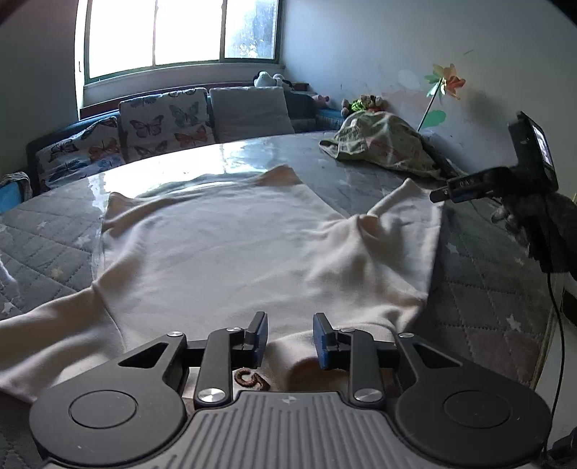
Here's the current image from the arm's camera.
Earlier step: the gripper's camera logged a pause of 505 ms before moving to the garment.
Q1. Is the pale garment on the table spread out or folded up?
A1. It is spread out across the table, with some wrinkles.

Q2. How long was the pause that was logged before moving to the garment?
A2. The logged pause was 505 ms.

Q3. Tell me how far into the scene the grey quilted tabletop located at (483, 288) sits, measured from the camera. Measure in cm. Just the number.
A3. 23.5

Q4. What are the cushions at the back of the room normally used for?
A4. They are normally used for leaning or resting against comfortably while sitting.

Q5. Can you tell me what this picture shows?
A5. A pale piece of clothing lies on a dark patterned surface in front of black gripper jaws, with another black gripper at the right and cushions and a window in the background.

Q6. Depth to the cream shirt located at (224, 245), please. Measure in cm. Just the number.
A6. 26.6

